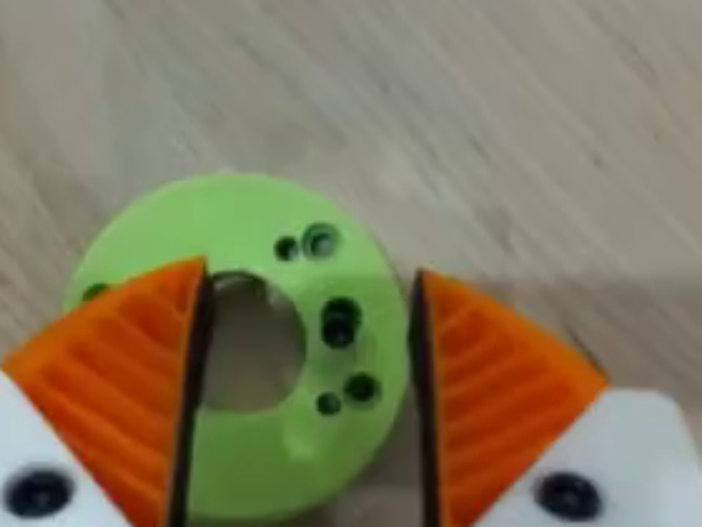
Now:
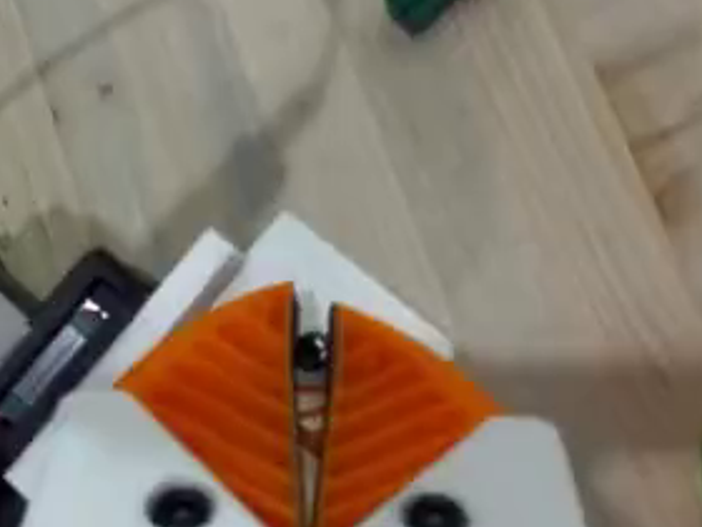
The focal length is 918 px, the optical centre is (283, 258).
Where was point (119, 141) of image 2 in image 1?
out of view
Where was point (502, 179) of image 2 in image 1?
out of view
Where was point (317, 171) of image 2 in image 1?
out of view
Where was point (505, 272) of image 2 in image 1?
out of view
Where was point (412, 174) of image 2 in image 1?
out of view
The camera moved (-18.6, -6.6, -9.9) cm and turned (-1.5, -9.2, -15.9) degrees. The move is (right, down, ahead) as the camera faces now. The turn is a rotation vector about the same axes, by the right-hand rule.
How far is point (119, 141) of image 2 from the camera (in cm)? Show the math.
In image 1: out of view, so can't triangulate
Estimated depth ≈ 41.9 cm
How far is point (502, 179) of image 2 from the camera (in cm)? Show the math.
In image 1: out of view, so can't triangulate
Estimated depth ≈ 38.4 cm
